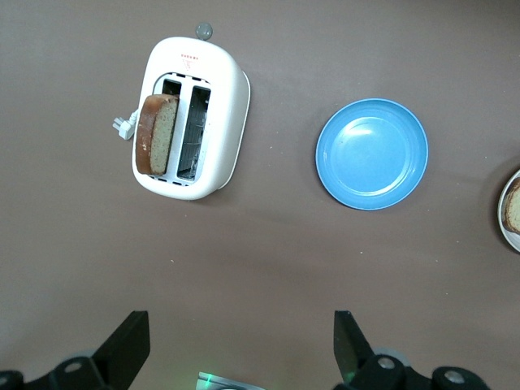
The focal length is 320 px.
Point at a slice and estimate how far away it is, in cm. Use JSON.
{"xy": [158, 115], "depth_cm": 37.6}
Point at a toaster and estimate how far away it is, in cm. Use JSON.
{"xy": [190, 68], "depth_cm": 41.7}
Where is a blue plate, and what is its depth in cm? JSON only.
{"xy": [372, 144], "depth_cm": 57.0}
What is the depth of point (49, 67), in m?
0.589
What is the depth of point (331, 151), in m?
0.575
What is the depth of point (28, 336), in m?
0.700
